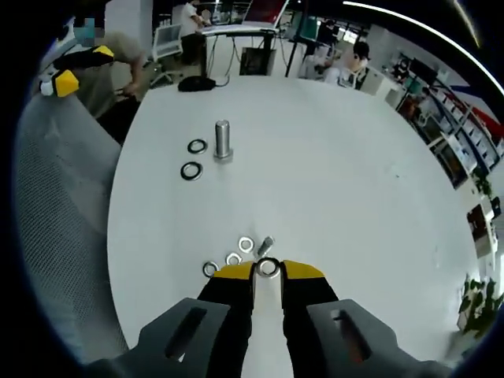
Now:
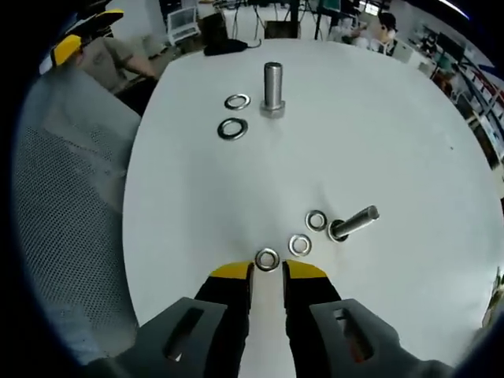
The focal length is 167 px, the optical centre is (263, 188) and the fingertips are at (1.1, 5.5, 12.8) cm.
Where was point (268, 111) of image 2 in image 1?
[219, 158]
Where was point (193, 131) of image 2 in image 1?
[162, 169]
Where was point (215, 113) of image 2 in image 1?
[180, 154]
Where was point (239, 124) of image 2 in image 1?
[196, 167]
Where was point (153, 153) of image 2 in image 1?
[132, 183]
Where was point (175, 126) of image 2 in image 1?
[149, 162]
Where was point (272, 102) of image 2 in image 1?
[222, 152]
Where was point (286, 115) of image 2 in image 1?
[234, 160]
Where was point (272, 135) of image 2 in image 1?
[221, 178]
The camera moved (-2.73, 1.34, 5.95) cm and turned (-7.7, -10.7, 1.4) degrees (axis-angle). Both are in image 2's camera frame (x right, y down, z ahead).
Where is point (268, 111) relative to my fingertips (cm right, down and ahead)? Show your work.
Same point in image 1: (219, 158)
Lens distortion: too large to triangulate
Estimated depth ≈ 18.1 cm
Right of the camera ≈ 0.6 cm
Down from the camera ≈ -9.0 cm
From the fingertips = (right, down, depth) - fingertips = (0.6, -9.0, 18.1) - (1.1, 5.5, 12.8) = (-0.5, -14.5, 5.3) cm
Would the fingertips close on that exact spot? no
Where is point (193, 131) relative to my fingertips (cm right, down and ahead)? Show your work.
Same point in image 1: (162, 169)
Lens distortion: too large to triangulate
Estimated depth ≈ 18.4 cm
Right of the camera ≈ -8.6 cm
Down from the camera ≈ -6.9 cm
From the fingertips = (right, down, depth) - fingertips = (-8.6, -6.9, 18.4) - (1.1, 5.5, 12.8) = (-9.7, -12.4, 5.6) cm
Would the fingertips close on that exact spot? no
